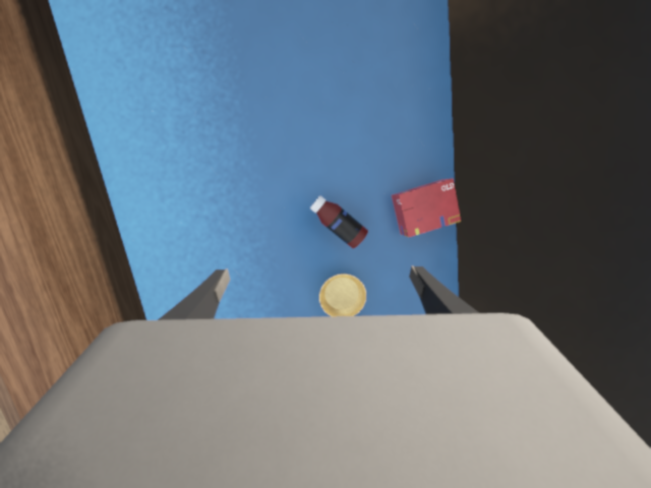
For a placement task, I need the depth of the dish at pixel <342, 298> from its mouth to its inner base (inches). 0.7
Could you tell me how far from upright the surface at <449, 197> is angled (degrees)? 90
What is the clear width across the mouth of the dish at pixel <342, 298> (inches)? 3.6
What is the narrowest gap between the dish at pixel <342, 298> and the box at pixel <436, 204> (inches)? 4.8
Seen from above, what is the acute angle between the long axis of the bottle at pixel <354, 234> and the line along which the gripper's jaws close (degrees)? 40
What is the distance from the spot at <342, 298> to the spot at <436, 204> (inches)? 10.1
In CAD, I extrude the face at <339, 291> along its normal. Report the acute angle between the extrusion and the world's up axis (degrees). 0
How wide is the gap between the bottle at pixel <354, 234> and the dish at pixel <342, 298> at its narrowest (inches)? 2.1
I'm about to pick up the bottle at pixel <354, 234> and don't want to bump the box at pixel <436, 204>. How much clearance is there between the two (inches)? 2.6
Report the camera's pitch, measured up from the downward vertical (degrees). 11
